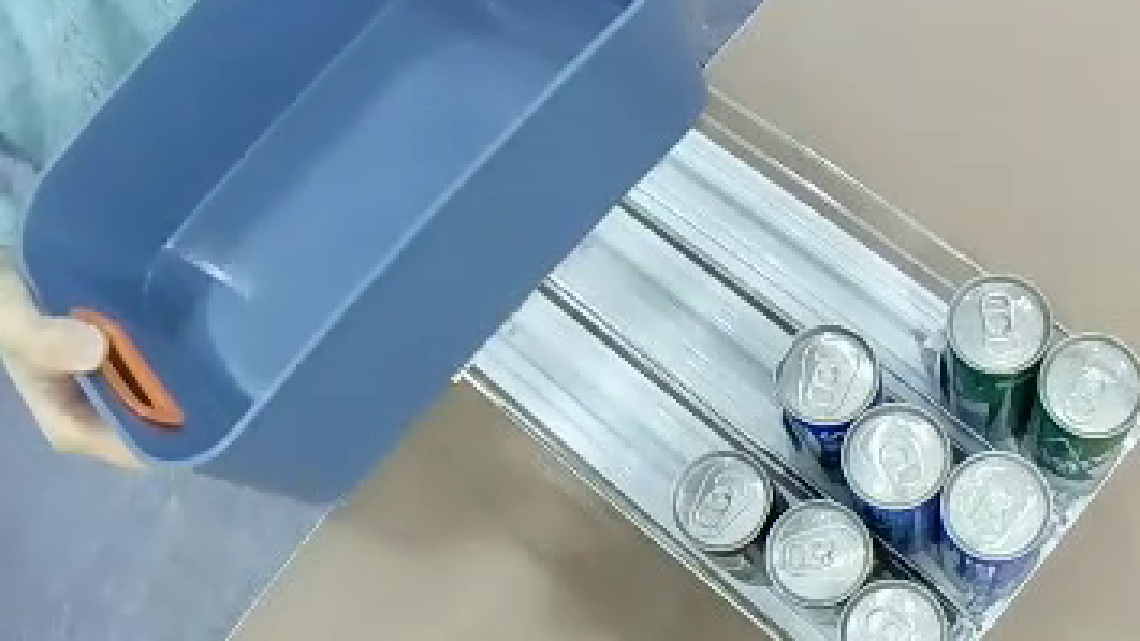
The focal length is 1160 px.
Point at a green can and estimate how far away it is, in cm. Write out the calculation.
Position in the image: (996, 330)
Endpoints: (944, 348), (1035, 367)
Span in pixels = √((1035 − 944)² + (367 − 348)²) = 93 px
Physical span ≈ 4.5 cm
Distance = focal length × physical span ÷ span in pixels = 1160 × 4.5 ÷ 93 = 56.1 cm
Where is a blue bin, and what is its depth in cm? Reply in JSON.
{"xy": [439, 66], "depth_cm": 56.3}
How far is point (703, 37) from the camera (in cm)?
184.0
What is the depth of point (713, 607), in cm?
68.3
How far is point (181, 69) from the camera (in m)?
0.510
